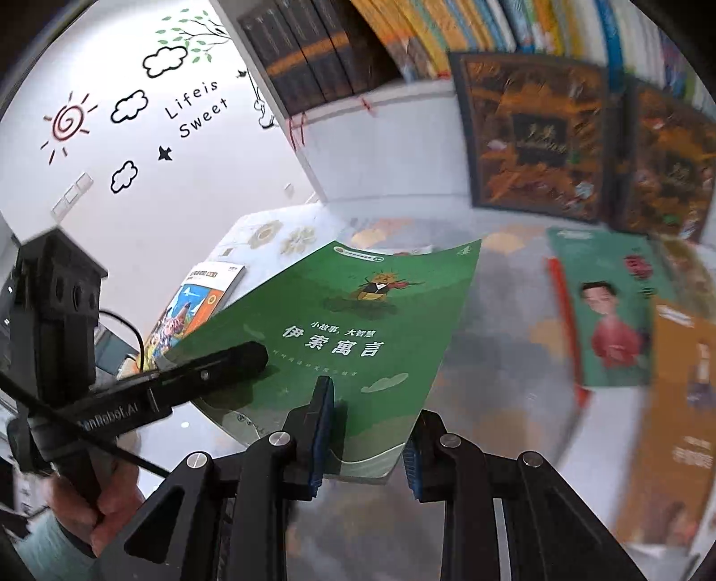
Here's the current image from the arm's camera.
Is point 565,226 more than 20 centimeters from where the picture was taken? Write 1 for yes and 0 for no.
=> 1
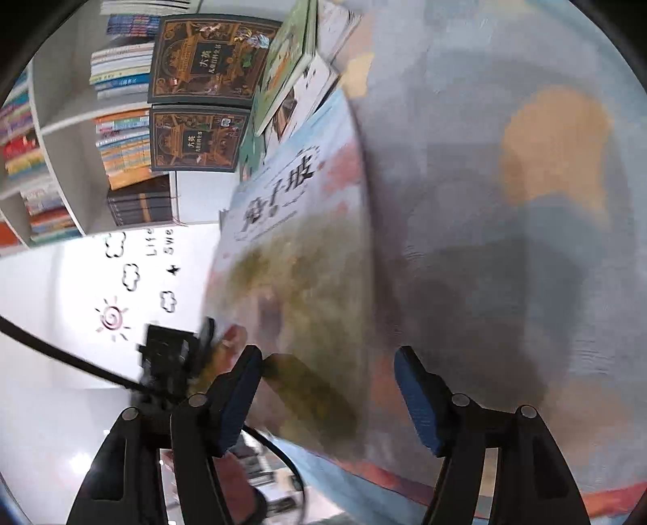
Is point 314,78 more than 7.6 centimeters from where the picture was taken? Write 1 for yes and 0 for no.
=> 1
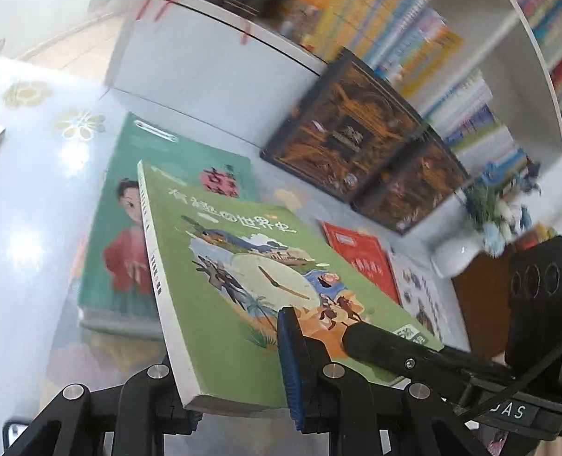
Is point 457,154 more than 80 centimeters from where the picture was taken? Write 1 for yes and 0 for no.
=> 0
